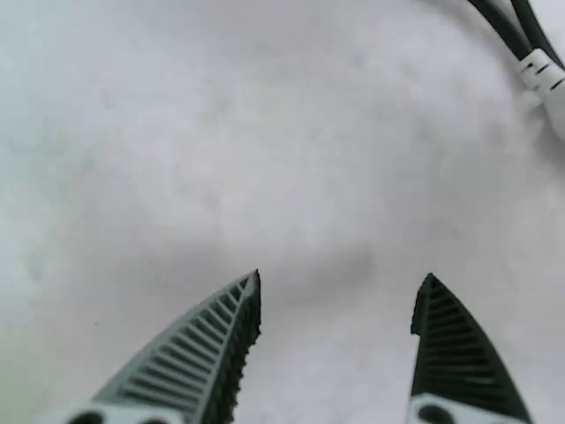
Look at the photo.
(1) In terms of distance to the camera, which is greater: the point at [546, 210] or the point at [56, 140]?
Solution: I'd go with the point at [56, 140].
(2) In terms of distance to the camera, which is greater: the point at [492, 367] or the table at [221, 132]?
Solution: I'd go with the table at [221, 132].
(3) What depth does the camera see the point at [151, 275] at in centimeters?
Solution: It's roughly 16.2 centimeters from the lens.
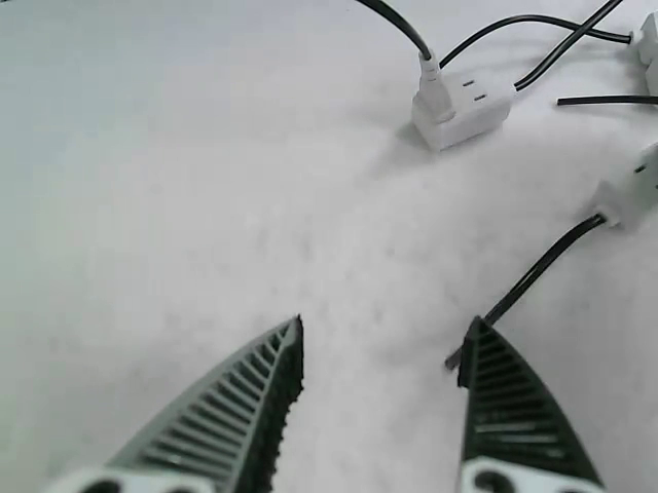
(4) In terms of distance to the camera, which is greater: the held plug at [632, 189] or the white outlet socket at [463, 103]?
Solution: I'd go with the white outlet socket.
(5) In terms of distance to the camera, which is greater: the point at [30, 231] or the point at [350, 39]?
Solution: I'd go with the point at [350, 39].
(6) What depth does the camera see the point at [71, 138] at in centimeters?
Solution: It's roughly 30.4 centimeters from the lens.
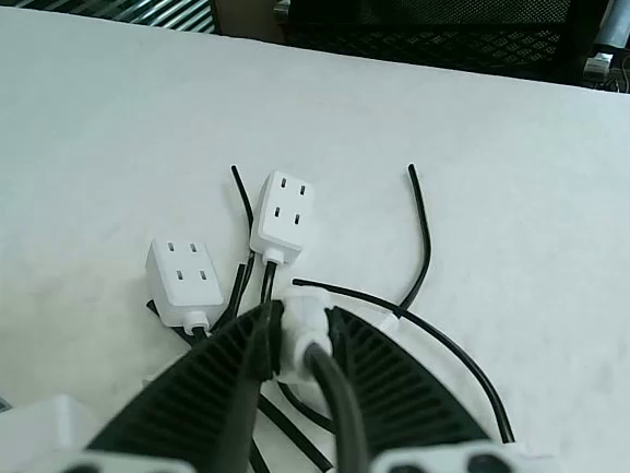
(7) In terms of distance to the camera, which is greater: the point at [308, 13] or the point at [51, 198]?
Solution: I'd go with the point at [308, 13].
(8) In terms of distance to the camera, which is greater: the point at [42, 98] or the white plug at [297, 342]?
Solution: I'd go with the point at [42, 98].
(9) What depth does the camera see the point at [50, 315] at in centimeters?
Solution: It's roughly 25.8 centimeters from the lens.
